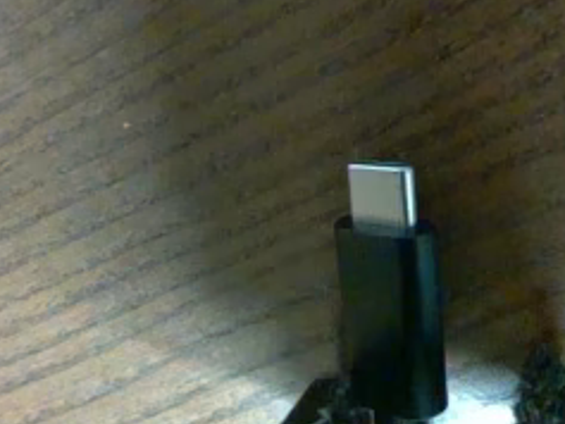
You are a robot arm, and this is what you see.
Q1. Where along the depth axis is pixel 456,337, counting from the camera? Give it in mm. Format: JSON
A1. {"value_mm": 93}

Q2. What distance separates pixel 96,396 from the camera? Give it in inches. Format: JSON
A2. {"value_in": 4.5}

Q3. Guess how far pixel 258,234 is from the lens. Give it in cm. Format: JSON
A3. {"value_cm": 9.6}

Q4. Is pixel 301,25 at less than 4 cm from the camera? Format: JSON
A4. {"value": false}

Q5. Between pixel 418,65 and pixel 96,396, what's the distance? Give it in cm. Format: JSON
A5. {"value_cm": 6.5}

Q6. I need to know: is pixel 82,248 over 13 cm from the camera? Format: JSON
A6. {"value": false}

